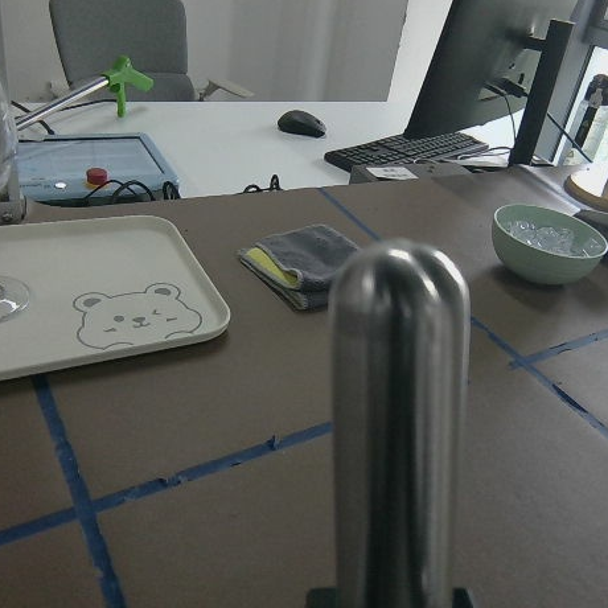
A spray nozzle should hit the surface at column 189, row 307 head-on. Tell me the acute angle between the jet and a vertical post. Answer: 1 deg
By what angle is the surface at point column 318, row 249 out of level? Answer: 2 deg
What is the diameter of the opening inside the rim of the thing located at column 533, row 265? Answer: 5.0 inches
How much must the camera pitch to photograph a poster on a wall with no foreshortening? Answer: 33 deg
